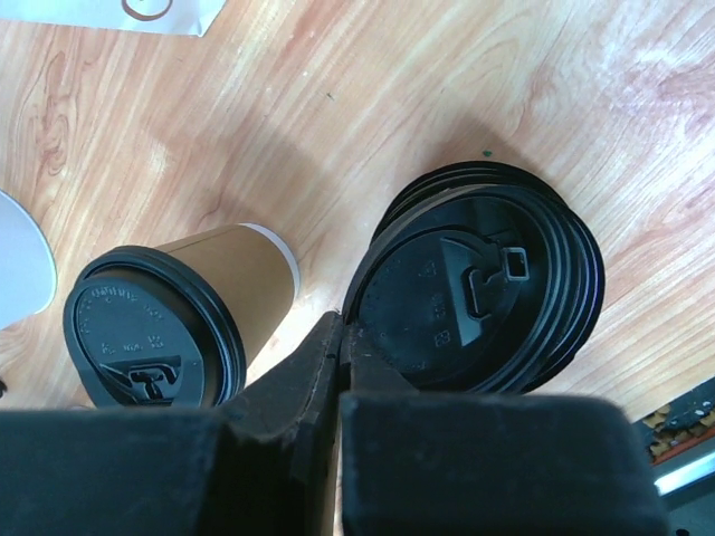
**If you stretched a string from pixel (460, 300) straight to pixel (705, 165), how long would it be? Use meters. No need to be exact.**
0.12 meters

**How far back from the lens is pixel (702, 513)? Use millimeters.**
247 millimeters

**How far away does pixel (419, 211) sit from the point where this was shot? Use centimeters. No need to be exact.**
16 centimeters

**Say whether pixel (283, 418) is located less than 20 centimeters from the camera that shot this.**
Yes

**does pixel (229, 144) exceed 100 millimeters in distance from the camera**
Yes

